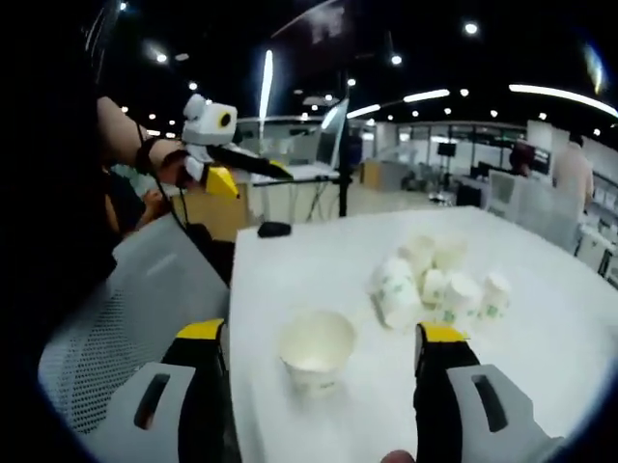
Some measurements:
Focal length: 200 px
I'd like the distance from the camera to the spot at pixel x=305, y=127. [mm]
5551 millimeters
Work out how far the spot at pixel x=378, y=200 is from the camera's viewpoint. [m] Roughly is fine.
4.16 meters
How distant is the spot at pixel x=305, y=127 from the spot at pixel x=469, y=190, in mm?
4744 millimeters
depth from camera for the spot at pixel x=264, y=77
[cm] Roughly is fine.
320 centimeters
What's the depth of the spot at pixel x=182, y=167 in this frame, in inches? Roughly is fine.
10 inches
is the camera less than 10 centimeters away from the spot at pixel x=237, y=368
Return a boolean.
false
